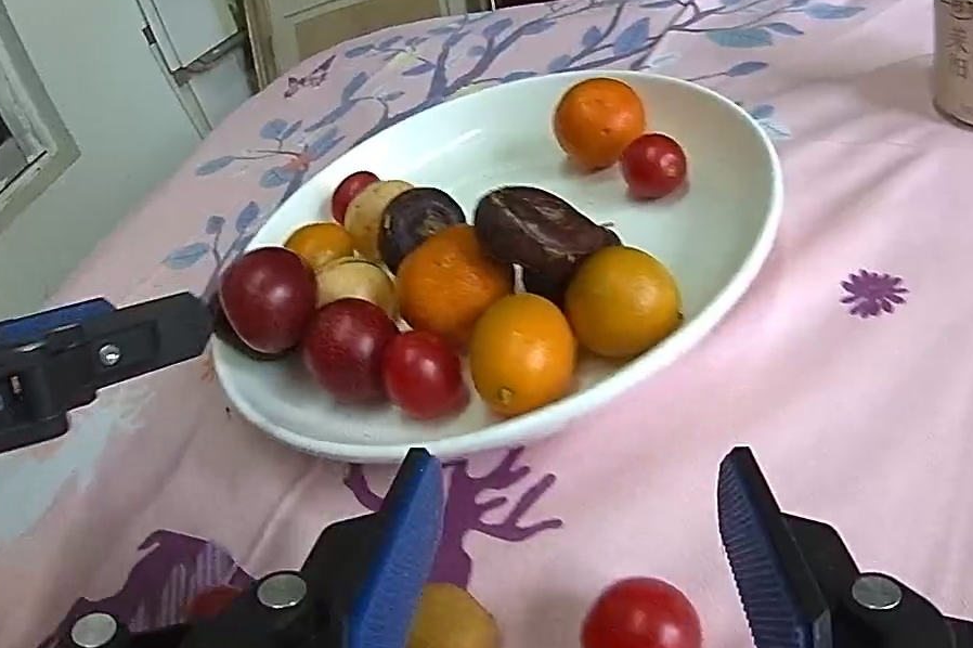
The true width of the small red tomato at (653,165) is 29 mm.
